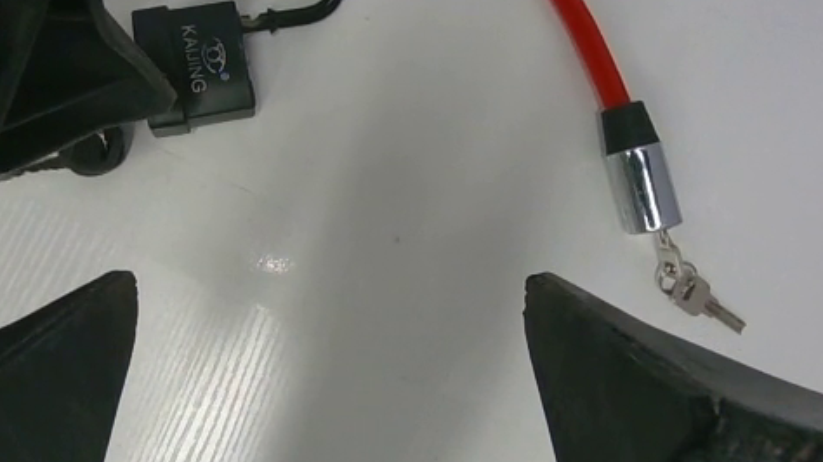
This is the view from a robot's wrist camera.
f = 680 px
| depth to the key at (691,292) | 12.7 in. |
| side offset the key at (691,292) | 6.7 in to the right. |
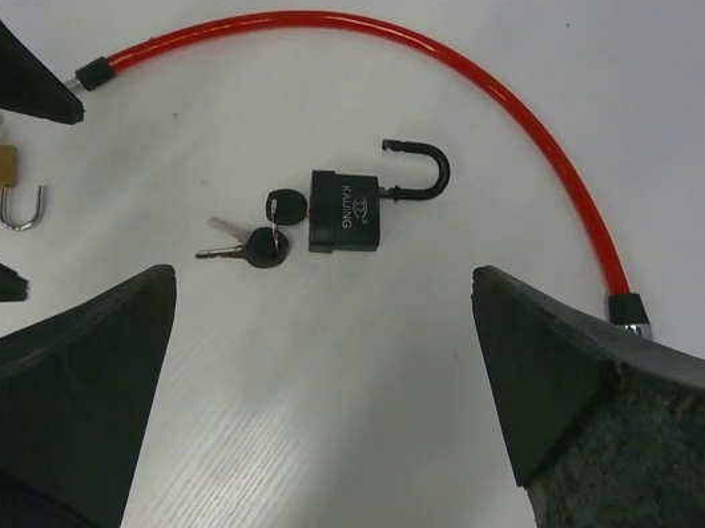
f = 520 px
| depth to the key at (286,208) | 14.2 in. |
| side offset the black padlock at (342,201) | 0.5 in to the right. |
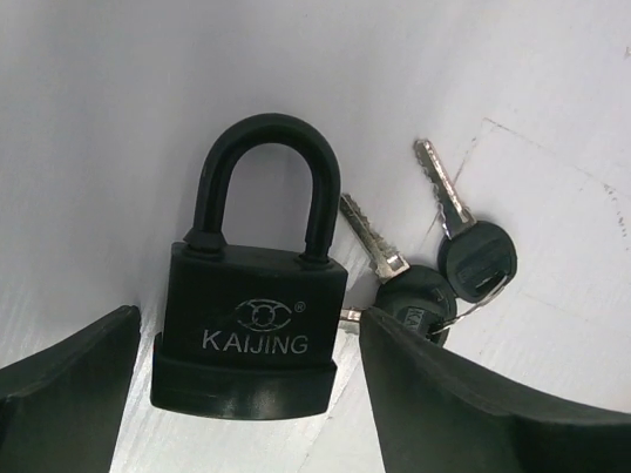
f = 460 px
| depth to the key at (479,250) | 6.1 in. |
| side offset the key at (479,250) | 3.1 in to the right. |
